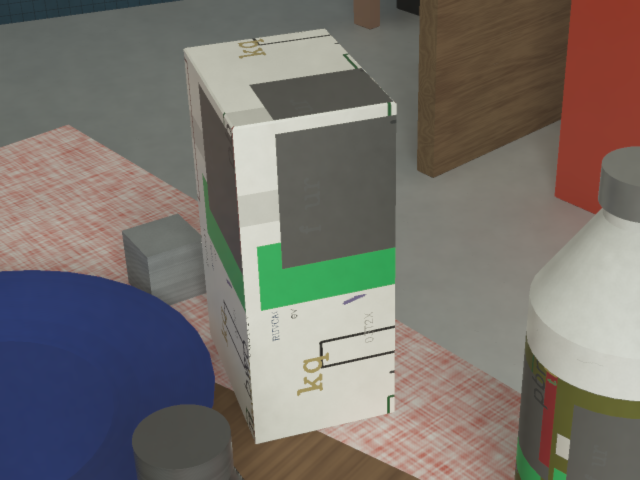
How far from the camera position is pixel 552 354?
386mm

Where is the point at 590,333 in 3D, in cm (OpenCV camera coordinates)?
(8.9, 3.1, 37.2)

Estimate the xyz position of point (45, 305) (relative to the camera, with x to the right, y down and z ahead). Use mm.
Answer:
(-145, 35, 598)

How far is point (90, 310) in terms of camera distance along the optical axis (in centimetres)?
59.2

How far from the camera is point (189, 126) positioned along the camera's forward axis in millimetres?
2912

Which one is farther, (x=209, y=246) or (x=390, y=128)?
(x=209, y=246)

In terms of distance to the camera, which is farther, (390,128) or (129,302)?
(129,302)

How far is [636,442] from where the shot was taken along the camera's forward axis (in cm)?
38.4

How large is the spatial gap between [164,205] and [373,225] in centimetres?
26.6

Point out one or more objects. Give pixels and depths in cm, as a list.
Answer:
- cube (165, 259): 60.1 cm

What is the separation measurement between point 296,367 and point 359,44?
9.679 ft

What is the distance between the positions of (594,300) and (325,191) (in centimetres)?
13.1

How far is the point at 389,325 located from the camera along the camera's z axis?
0.505 m

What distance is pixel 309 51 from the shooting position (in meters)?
0.501

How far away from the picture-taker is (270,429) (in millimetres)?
513

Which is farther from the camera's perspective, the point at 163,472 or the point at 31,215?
the point at 31,215

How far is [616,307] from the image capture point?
36.9cm

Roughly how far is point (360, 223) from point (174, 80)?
9.097 feet
